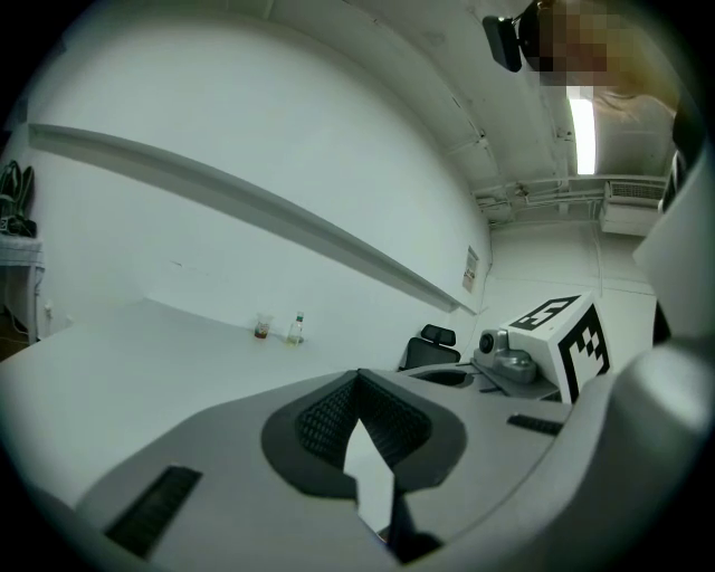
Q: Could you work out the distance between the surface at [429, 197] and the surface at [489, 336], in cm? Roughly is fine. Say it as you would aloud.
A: One hundred sixty-two centimetres
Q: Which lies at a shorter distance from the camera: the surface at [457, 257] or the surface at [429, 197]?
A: The surface at [429, 197]
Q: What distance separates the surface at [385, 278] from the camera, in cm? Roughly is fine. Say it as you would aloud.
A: One hundred thirty-five centimetres
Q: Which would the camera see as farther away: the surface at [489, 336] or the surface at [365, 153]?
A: The surface at [365, 153]
